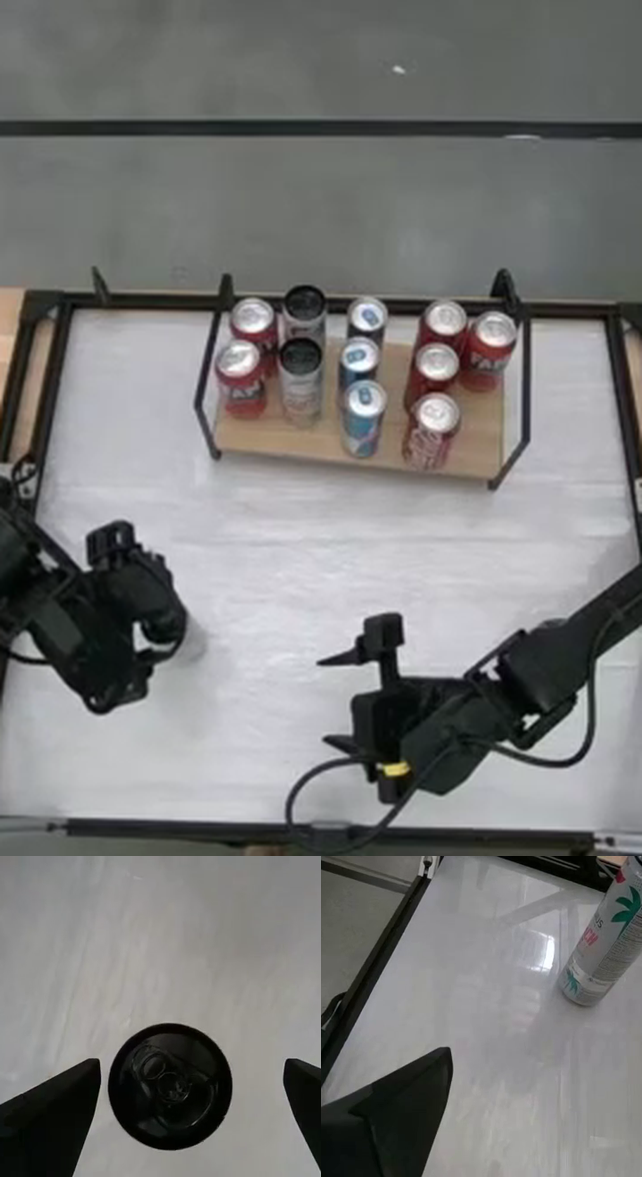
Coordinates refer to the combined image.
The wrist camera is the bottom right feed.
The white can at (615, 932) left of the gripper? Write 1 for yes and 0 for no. 0
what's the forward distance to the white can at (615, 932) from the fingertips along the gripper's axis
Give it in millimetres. 159 millimetres
